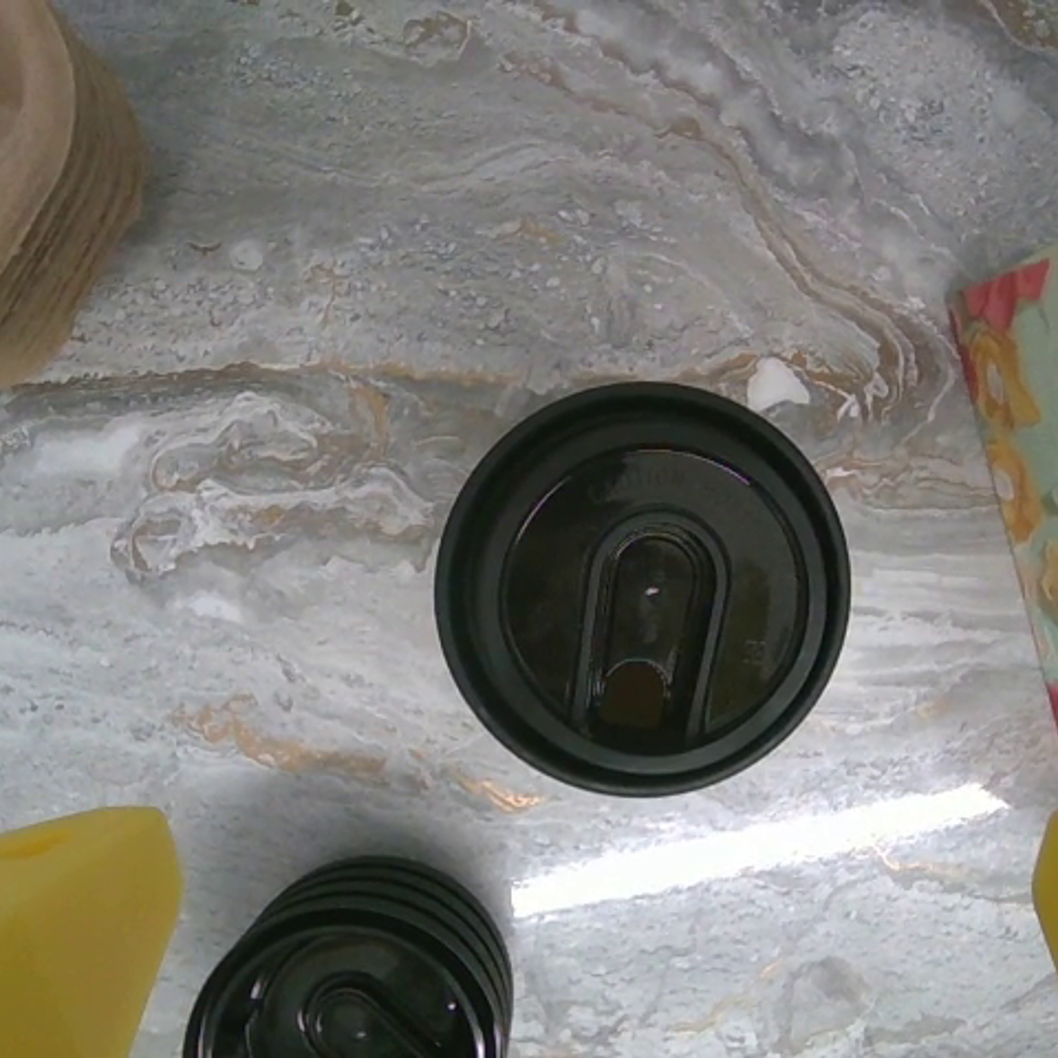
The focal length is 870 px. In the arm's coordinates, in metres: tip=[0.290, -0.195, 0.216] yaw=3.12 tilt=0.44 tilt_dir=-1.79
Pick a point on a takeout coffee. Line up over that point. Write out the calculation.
Takeout coffee: at (642, 589)
Going straight down, the gripper lands at: (568, 701)
Offset right in the image ≈ 0.016 m
Offset up in the image ≈ 0.021 m
Image right, in the arm's axes = (cos(yaw), sin(yaw)) = (cos(3.12), sin(3.12)) = (-1.000, 0.022)
Image up, in the arm's axes = (-sin(yaw), cos(yaw)) = (-0.022, -1.000)
Move = offset right × image right + offset up × image up = 0.016 × (-1.000, 0.022) + 0.021 × (-0.022, -1.000) = (-0.016, -0.021) m
New position = tip + move = (0.290, -0.195) + (-0.016, -0.021) = (0.274, -0.216) m
Distance to move = √((-0.016)² + (-0.021)²) = 0.026 m
Already lined up (within 0.02 m)? 0.026 ≥ 0.02, so no
